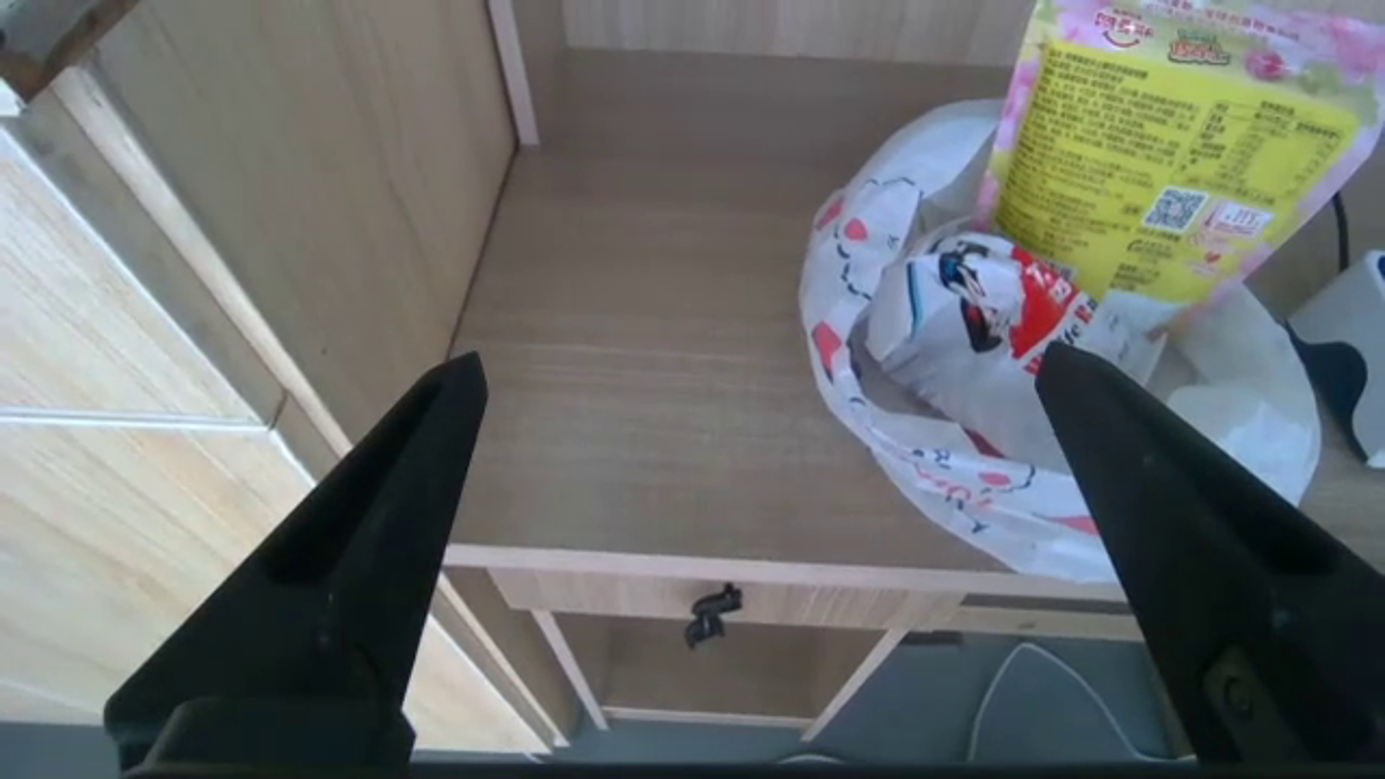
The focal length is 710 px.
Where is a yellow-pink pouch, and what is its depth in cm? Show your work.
Position in the image: (1137, 130)
Opposite edges: (1006, 106), (1331, 195)
Span in pixels = √((1331 − 1006)² + (195 − 106)²) = 337 px
Actual span ≈ 16.4 cm
Depth = focal length × actual span / span in pixels = 710 × 16.4 / 337 = 34.6 cm
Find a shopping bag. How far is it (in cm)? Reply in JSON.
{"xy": [834, 325], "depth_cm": 32.1}
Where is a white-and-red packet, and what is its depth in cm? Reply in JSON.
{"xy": [977, 304], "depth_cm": 39.5}
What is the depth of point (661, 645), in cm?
92.3
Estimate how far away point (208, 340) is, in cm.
24.8
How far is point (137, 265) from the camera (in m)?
0.215
